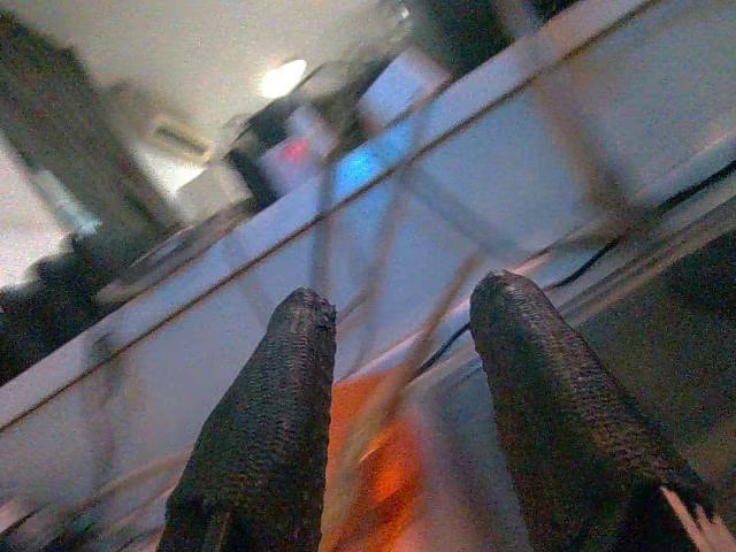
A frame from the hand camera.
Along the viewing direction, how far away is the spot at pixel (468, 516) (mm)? 247 mm
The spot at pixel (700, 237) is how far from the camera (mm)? 397 mm
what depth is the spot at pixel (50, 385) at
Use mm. 484 mm
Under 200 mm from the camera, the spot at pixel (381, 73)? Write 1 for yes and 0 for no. 0
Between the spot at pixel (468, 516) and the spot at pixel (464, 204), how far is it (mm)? 304 mm
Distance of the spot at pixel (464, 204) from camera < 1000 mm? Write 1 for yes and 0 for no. 1
